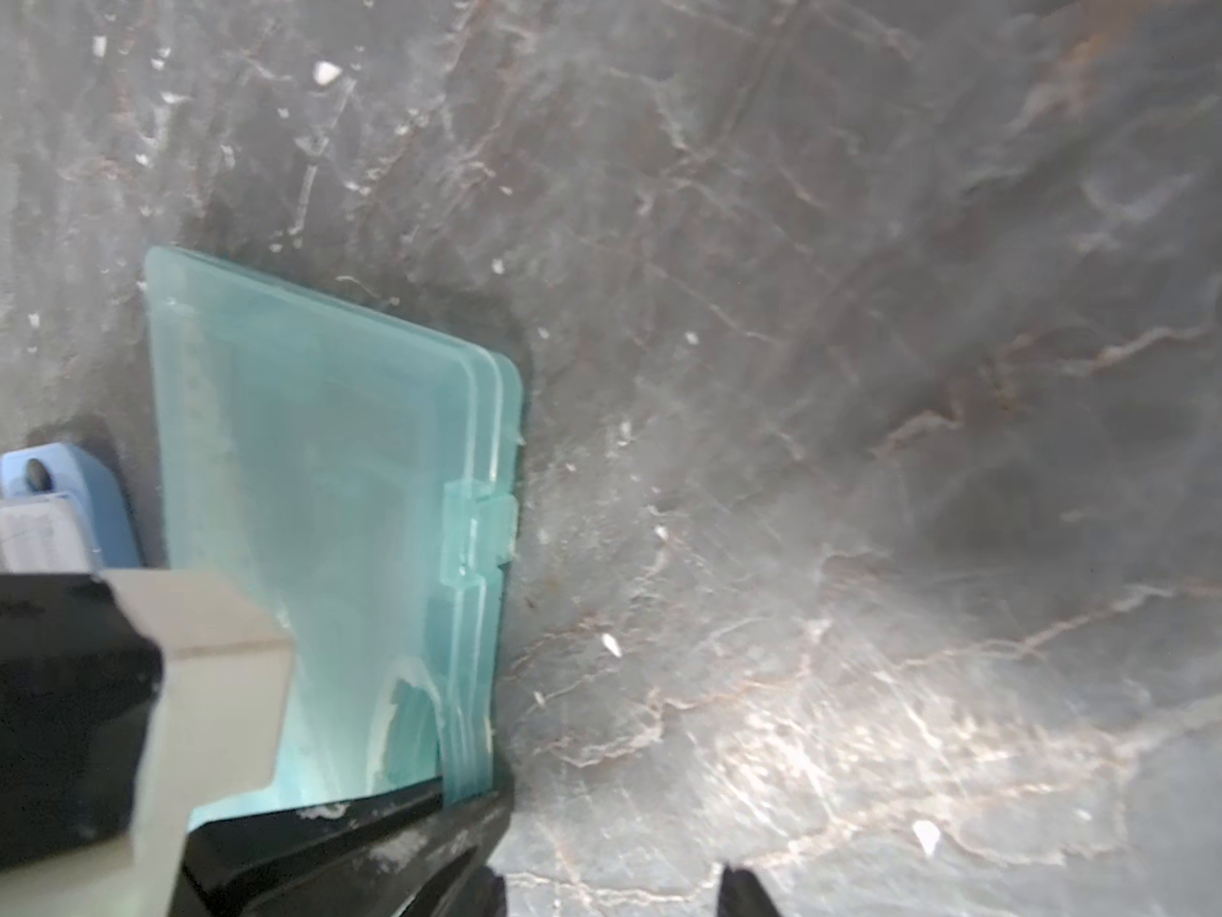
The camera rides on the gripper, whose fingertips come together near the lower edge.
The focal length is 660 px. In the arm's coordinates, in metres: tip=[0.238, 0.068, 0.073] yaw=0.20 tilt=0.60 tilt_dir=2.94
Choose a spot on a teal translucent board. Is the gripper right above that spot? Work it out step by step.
Teal translucent board: pixel (337, 421)
Going straight down, the gripper lands at: (775, 701)
Gap right in the image ≈ -0.141 m
Gap up in the image ≈ 0.051 m
Image right, in the arm's axes = (cos(yaw), sin(yaw)) = (cos(0.20), sin(0.20)) = (0.980, 0.199)
Image up, in the arm's axes = (-sin(yaw), cos(yaw)) = (-0.199, 0.980)
Move = gap right × image right + gap up × image up = -0.141 × (0.980, 0.199) + 0.051 × (-0.199, 0.980) = (-0.148, 0.022) m
New position = tip + move = (0.238, 0.068) + (-0.148, 0.022) = (0.090, 0.090) m
Length of the move = √((-0.148)² + 0.022²) = 0.150 m
Lined up (within 0.02 m)? 0.150 ≥ 0.02, so no
